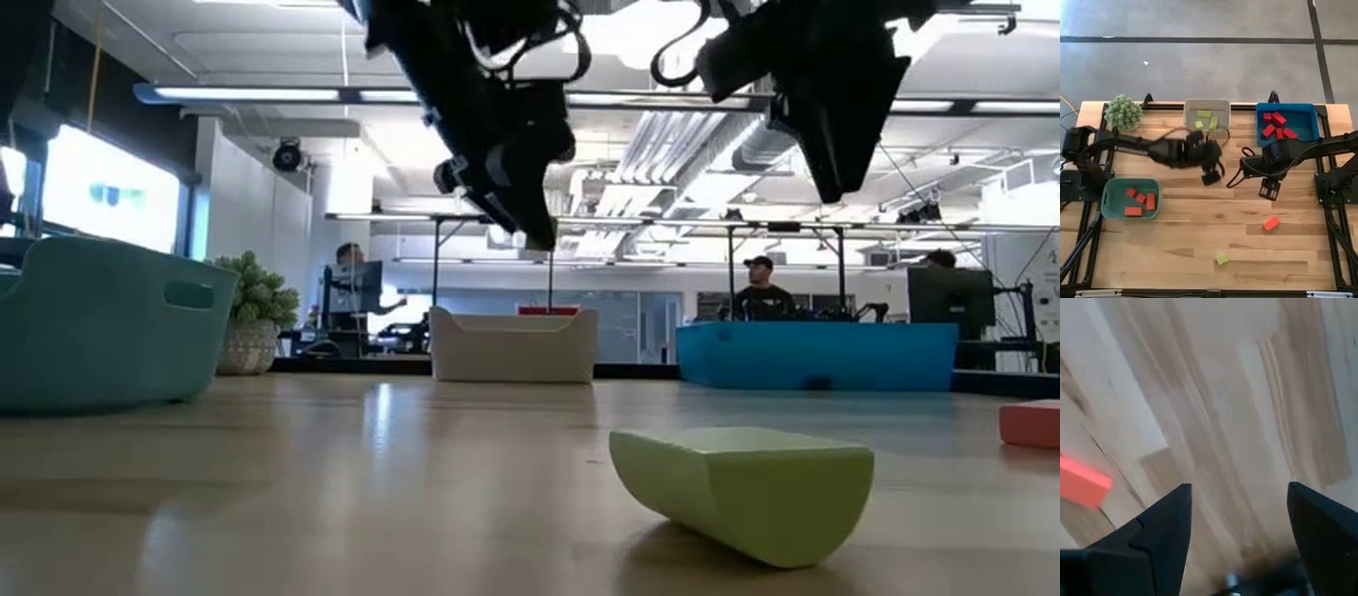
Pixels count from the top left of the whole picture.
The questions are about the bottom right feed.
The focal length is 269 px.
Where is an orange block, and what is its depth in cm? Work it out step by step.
Position in the image: (1072, 479)
Edge pixels: (1064, 498), (1079, 462)
Apparent size = sqrt((1079 - 1064)^2 + (498 - 462)^2) = 39 px
Actual size ≈ 3.4 cm
Depth = focal length * actual size / apparent size = 269 * 3.4 / 39 = 23.5 cm
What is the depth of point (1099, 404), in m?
0.227
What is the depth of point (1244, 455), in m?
0.268
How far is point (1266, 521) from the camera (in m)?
0.305
